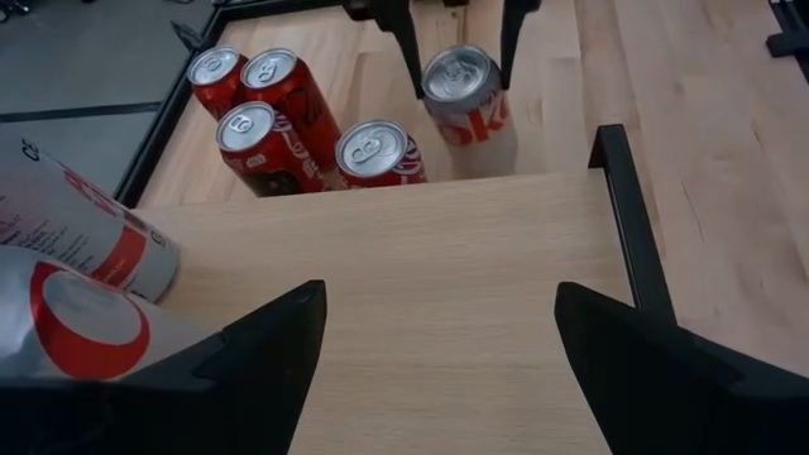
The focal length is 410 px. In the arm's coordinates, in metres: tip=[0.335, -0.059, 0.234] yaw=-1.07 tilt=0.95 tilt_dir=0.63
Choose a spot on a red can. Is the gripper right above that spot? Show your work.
Red can: at (266, 153)
Spot straight below the gripper: (469, 385)
Offset right in the picture ≈ -0.146 m
Offset up in the picture ≈ 0.191 m
Picture right, in the arm's axes = (cos(yaw), sin(yaw)) = (cos(-1.07), sin(-1.07)) = (0.480, -0.877)
Picture up, in the arm's axes = (-sin(yaw), cos(yaw)) = (0.877, 0.480)
Move = offset right × picture right + offset up × picture up = -0.146 × (0.480, -0.877) + 0.191 × (0.877, 0.480) = (0.097, 0.220) m
Target = tip + move = (0.335, -0.059) + (0.097, 0.220) = (0.432, 0.161) m
Length of the move = √(0.097² + 0.220²) = 0.240 m
Lined up (within 0.02 m)? 0.240 ≥ 0.02, so no
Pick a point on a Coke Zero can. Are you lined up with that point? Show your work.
Coke Zero can: at (377, 151)
Spot straight below the gripper: (469, 385)
Offset right in the picture ≈ -0.052 m
Offset up in the picture ≈ 0.171 m
Picture right, in the arm's axes = (cos(yaw), sin(yaw)) = (cos(-1.07), sin(-1.07)) = (0.480, -0.877)
Picture up, in the arm's axes = (-sin(yaw), cos(yaw)) = (0.877, 0.480)
Move = offset right × picture right + offset up × picture up = -0.052 × (0.480, -0.877) + 0.171 × (0.877, 0.480) = (0.125, 0.128) m
Target = tip + move = (0.335, -0.059) + (0.125, 0.128) = (0.460, 0.069) m
Length of the move = √(0.125² + 0.128²) = 0.179 m
Lined up (within 0.02 m)? 0.179 ≥ 0.02, so no
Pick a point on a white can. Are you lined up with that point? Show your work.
White can: at (85, 333)
Spot straight below the gripper: (469, 385)
Offset right in the picture ≈ -0.114 m
Offset up in the picture ≈ 0.000 m
Picture right, in the arm's axes = (cos(yaw), sin(yaw)) = (cos(-1.07), sin(-1.07)) = (0.480, -0.877)
Picture up, in the arm's axes = (-sin(yaw), cos(yaw)) = (0.877, 0.480)
Move = offset right × picture right + offset up × picture up = -0.114 × (0.480, -0.877) + 0.000 × (0.877, 0.480) = (-0.055, 0.100) m
Target = tip + move = (0.335, -0.059) + (-0.055, 0.100) = (0.280, 0.041) m
Length of the move = √((-0.055)² + 0.100²) = 0.114 m
Lined up (within 0.02 m)? 0.114 ≥ 0.02, so no
